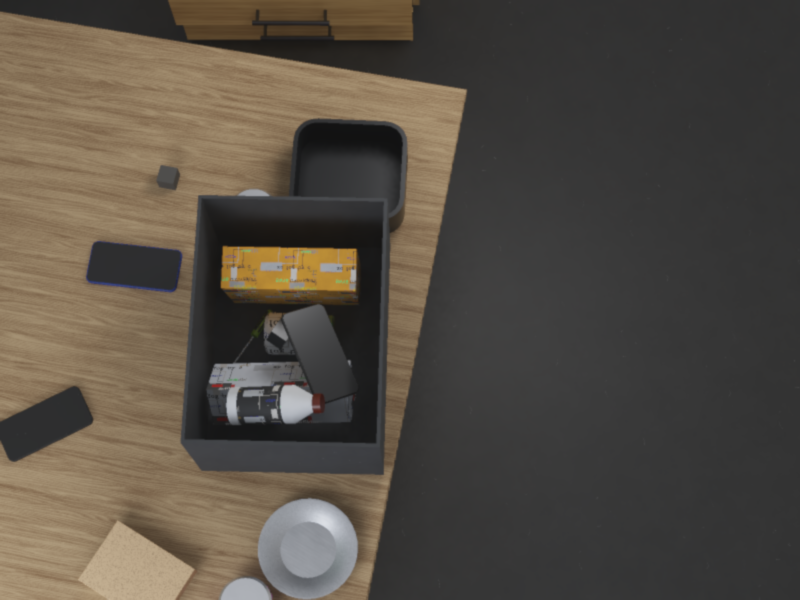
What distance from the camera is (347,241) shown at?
8.107 ft

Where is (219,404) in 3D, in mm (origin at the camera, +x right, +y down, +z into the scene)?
(-287, 166, 2307)

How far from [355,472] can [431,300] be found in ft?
2.627

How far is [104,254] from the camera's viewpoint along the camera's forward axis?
249.5 cm

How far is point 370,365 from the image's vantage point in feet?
7.985

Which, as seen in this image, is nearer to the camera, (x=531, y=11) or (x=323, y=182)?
(x=323, y=182)

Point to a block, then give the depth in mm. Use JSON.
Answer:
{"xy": [278, 335], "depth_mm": 2338}

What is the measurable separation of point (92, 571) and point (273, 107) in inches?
34.01

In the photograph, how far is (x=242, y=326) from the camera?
96.77 inches

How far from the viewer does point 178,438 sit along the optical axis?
2.404 metres

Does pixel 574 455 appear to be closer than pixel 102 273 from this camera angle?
No

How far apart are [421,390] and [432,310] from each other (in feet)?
0.582

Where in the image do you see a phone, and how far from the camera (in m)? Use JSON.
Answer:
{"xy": [319, 353], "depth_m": 2.262}

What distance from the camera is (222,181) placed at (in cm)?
254.2

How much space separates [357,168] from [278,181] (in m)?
0.140

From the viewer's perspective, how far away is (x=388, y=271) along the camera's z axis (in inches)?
95.30

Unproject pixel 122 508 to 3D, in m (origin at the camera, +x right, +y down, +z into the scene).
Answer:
(-0.453, 0.341, 2.370)

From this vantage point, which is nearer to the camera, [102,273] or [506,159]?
[102,273]

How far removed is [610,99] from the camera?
324.0 centimetres
